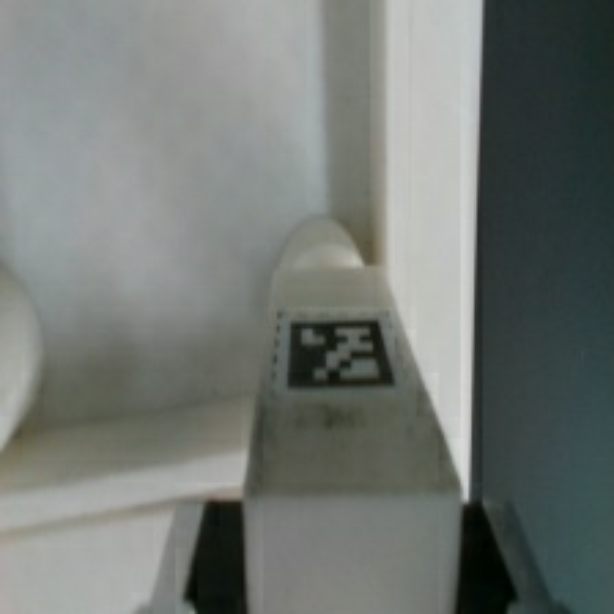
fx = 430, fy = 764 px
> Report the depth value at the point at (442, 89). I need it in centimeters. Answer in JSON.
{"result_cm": 12.4}
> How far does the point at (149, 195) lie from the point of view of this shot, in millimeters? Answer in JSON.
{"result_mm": 149}
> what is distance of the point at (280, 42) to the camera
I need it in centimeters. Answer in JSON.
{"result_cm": 14.4}
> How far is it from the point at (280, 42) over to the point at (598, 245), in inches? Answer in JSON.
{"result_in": 5.0}
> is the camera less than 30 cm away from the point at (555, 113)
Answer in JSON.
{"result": true}
